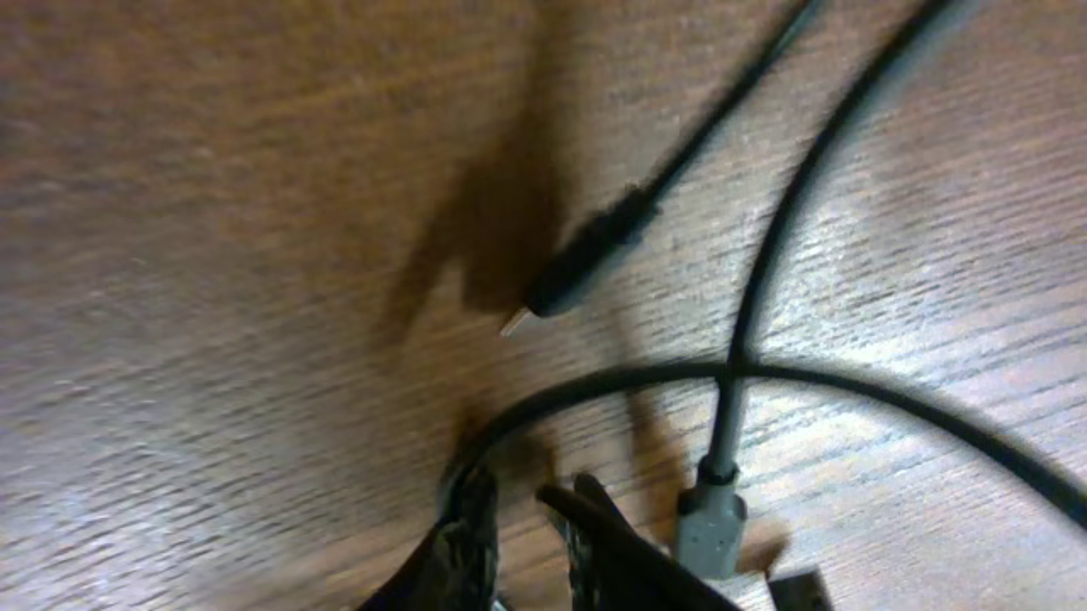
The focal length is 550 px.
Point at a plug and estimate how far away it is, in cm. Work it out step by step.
Location: (710, 518)
Edge pixels: (679, 513), (742, 526)
Apparent size = sqrt((742 - 679)**2 + (526 - 513)**2) = 64 px
Actual size ~ 1.3 cm
Distance = focal length * actual size / apparent size = 550 * 1.3 / 64 = 11.2 cm
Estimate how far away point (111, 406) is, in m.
0.074
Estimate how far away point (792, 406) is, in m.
0.109
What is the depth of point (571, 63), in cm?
7.3
